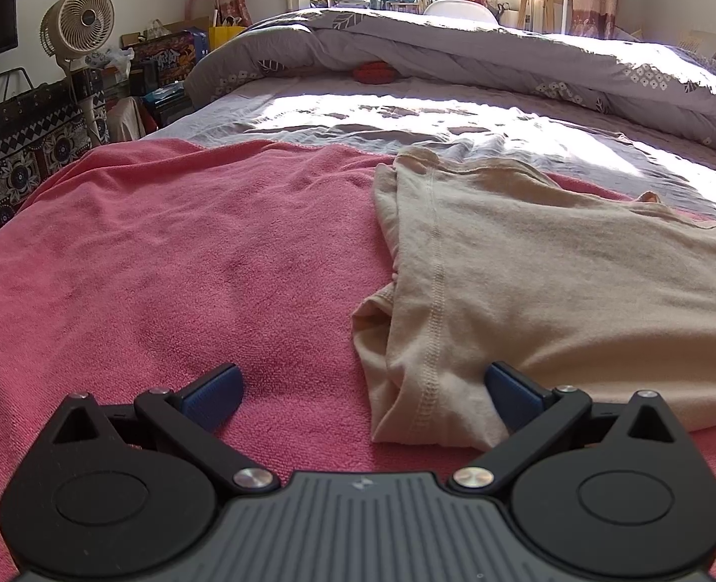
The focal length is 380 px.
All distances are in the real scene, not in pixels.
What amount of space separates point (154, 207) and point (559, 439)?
0.307 metres

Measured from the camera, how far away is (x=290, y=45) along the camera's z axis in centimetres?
70.4

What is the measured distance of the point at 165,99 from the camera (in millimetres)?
1310

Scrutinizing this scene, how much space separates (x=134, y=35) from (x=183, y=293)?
2.023 meters

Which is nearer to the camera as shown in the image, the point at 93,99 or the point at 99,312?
the point at 99,312

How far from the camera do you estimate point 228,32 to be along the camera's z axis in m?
1.600

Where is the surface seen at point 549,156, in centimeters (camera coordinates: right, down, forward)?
(23.3, -16.3, 39.4)

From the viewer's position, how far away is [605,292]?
17.1 cm

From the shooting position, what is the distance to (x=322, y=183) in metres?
0.286

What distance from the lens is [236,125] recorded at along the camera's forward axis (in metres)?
0.450

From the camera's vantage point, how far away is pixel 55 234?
22.8 centimetres

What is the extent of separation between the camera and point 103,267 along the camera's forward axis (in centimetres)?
20.1

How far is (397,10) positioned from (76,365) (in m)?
2.866

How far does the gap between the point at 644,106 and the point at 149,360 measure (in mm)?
1058

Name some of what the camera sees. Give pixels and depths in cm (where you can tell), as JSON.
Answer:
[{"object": "fan", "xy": [78, 21]}, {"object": "pink blanket", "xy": [163, 265], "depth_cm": 20.2}]

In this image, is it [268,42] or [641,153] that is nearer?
[641,153]

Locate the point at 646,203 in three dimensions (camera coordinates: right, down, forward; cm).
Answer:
(27.3, -8.1, 27.0)

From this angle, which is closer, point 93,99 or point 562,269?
point 562,269
